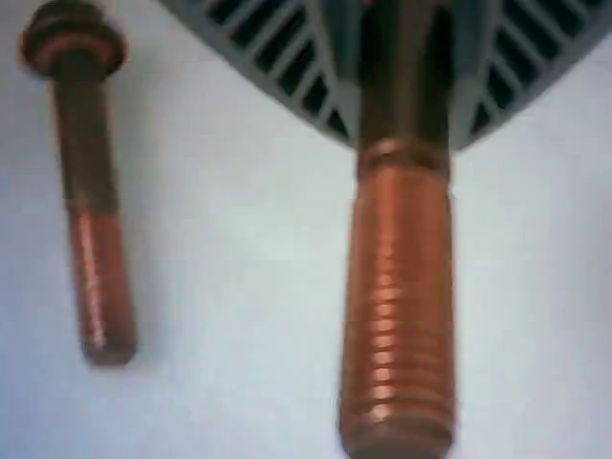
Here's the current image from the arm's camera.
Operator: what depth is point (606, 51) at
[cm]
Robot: Roughly 16.6 cm
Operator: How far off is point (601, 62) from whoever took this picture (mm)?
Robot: Roughly 168 mm
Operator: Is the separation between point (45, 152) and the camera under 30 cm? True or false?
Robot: True
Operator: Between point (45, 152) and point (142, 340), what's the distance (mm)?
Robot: Roughly 102 mm
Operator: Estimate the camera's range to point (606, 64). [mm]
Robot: Roughly 168 mm
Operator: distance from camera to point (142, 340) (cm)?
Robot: Roughly 22.0 cm
